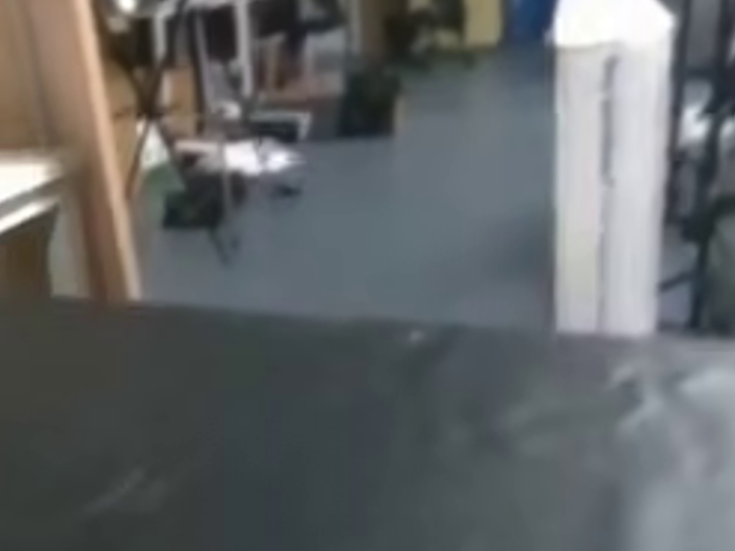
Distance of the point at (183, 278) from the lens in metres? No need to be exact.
about 3.4 m
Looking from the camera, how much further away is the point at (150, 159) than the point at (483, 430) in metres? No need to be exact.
about 4.0 m
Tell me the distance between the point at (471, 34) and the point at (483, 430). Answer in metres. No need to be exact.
about 6.0 m
